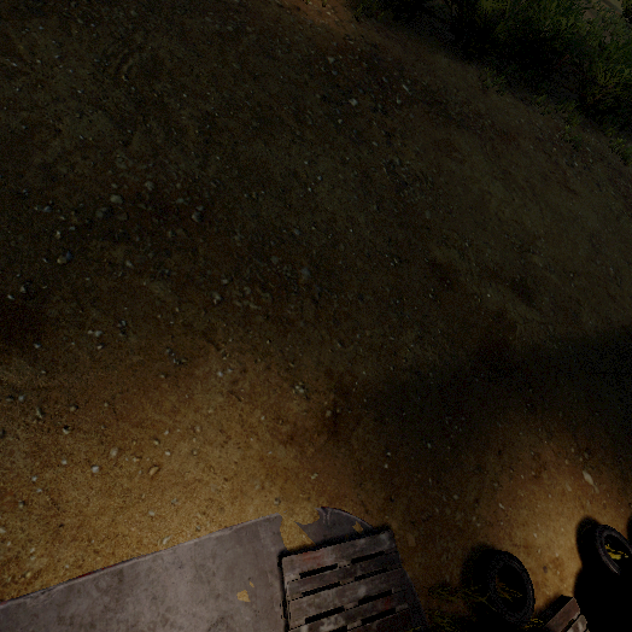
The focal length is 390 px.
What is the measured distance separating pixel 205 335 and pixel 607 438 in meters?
6.42

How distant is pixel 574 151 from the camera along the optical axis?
1162 cm

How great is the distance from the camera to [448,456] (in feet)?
15.1

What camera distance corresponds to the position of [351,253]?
5.24m

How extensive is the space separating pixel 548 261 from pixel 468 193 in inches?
81.4

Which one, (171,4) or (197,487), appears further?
(171,4)

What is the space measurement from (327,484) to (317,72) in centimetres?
659

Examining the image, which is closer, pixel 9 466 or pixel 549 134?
pixel 9 466

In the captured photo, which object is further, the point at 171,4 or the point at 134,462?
the point at 171,4

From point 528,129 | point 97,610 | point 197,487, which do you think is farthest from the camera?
point 528,129

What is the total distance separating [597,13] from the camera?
1086 inches

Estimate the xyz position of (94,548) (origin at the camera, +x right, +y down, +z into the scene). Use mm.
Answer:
(-1661, 1743, 2722)

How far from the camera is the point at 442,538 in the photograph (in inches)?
161

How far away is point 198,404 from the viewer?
351 cm

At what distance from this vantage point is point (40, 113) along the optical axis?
3.97 metres

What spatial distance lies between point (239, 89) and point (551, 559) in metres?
7.41

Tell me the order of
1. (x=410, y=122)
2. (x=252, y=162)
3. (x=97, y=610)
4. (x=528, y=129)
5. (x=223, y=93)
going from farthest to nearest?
(x=528, y=129)
(x=410, y=122)
(x=223, y=93)
(x=252, y=162)
(x=97, y=610)

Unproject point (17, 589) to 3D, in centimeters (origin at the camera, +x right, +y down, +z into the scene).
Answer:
(-204, 186, 243)

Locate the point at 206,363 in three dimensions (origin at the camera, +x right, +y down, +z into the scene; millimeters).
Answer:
(-1078, 475, 3712)

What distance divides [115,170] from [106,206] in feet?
1.55

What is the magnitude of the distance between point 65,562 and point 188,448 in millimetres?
1152

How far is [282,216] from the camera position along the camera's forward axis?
16.1ft

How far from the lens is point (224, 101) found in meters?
5.38
